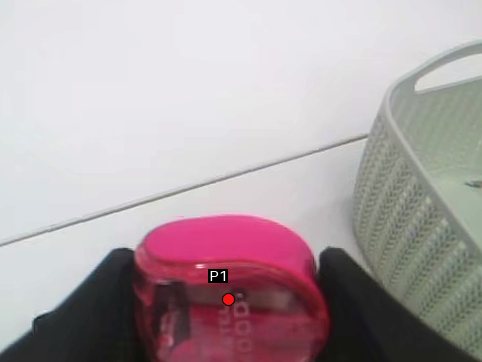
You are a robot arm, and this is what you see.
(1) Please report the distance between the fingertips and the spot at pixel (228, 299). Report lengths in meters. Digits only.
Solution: 0.018
